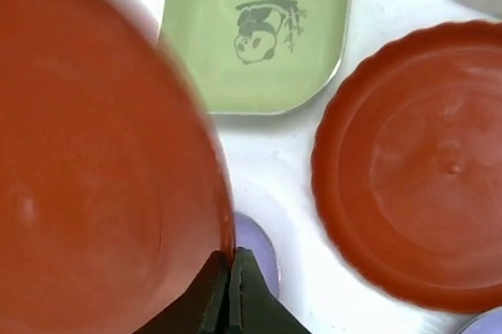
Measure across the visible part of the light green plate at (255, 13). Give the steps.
Physical size ≈ 13.7 cm
Edge pixels: (165, 12), (347, 12)
Apparent size = 347 − 165 = 182 px
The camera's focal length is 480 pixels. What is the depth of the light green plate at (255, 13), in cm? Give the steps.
Depth = focal length × physical size / apparent size = 480 × 13.7 / 182 = 36.1 cm
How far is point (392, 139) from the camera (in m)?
0.309
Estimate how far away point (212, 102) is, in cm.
36.7
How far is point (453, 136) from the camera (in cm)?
29.5
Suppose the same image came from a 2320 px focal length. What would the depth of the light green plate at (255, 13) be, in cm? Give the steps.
Depth = focal length × physical size / apparent size = 2320 × 13.7 / 182 = 174.6 cm
